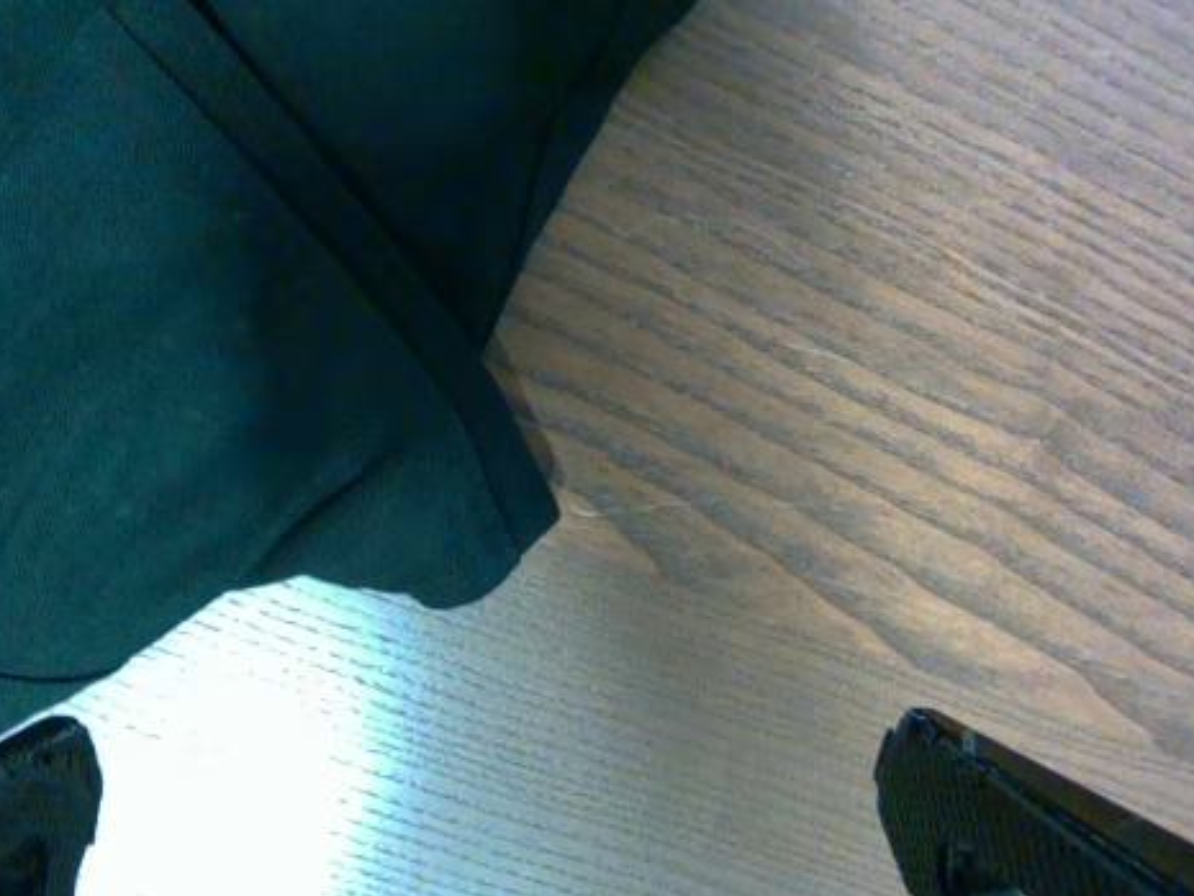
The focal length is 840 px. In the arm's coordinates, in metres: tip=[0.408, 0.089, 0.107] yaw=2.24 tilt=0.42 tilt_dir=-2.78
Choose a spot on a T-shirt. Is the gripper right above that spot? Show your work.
T-shirt: at (93, 242)
Going straight down, the gripper lands at: (428, 580)
Offset right in the picture ≈ -0.074 m
Offset up in the picture ≈ 0.075 m
Picture right, in the arm's axes = (cos(yaw), sin(yaw)) = (cos(2.24), sin(2.24)) = (-0.620, 0.784)
Picture up, in the arm's axes = (-sin(yaw), cos(yaw)) = (-0.784, -0.620)
Move = offset right × picture right + offset up × picture up = -0.074 × (-0.620, 0.784) + 0.075 × (-0.784, -0.620) = (-0.013, -0.105) m
Target = tip + move = (0.408, 0.089) + (-0.013, -0.105) = (0.395, -0.016) m
Distance to move = √((-0.013)² + (-0.105)²) = 0.106 m
Lined up (within 0.02 m)? 0.106 ≥ 0.02, so no
